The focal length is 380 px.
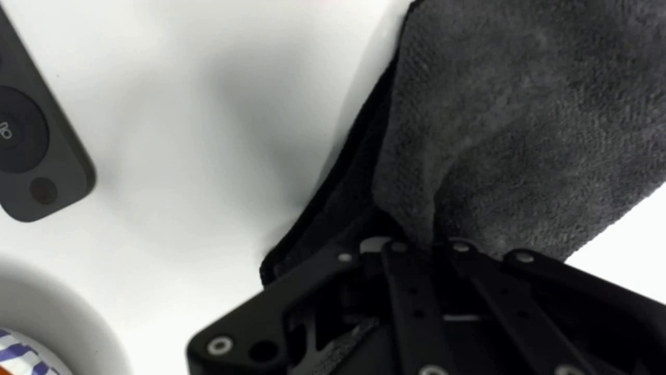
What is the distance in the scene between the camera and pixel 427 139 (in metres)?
0.140

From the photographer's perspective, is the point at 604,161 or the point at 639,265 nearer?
the point at 604,161

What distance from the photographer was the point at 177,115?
0.576 feet

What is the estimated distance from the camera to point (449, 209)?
15.6 cm

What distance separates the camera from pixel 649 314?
95mm

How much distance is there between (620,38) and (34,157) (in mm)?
253

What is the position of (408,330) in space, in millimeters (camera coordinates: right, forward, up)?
(16, 81, -30)

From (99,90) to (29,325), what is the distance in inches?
5.12

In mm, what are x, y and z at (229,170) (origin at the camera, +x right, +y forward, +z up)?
(-50, 180, 9)

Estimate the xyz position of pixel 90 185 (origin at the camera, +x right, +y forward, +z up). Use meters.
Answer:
(-0.115, 0.180, 0.002)

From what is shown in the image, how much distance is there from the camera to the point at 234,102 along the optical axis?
0.571 feet

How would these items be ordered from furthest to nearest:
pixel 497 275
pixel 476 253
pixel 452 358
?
pixel 476 253 → pixel 497 275 → pixel 452 358

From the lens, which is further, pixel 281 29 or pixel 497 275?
pixel 281 29

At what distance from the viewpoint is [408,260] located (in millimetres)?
119

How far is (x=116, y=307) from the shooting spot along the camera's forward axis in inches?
7.72

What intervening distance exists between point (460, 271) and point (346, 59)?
0.105 m

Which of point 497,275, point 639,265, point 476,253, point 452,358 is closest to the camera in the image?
point 452,358

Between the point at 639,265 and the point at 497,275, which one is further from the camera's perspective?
the point at 639,265

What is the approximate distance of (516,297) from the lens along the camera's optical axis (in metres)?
0.095

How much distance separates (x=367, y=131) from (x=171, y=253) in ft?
0.371

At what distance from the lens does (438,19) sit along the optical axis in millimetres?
145

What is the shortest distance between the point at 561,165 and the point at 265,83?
130 millimetres

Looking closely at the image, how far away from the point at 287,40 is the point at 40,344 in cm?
18.4
